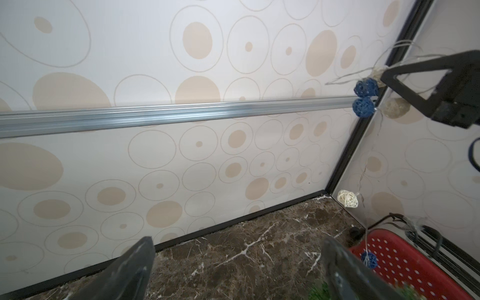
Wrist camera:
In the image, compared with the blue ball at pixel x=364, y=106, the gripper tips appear lower.
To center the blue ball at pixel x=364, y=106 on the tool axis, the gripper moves 19.0 cm right and 2.9 cm up.
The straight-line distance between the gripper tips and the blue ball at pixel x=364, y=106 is 27.0 cm.
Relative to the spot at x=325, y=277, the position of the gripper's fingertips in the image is higher.
